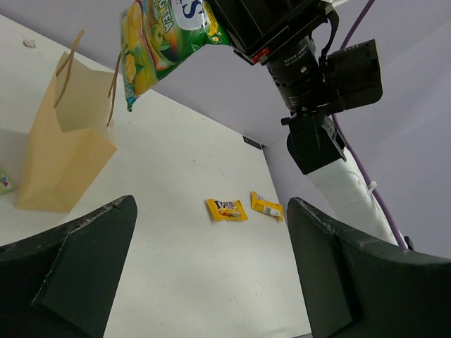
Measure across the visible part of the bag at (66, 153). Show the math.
Real size ≈ 24.4 cm
Endpoints: (44, 210), (100, 71)
Apparent size = √((100 − 44)² + (210 − 71)²) = 150 px
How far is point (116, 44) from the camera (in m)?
0.709
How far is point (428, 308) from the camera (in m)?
0.052
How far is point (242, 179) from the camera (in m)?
0.923
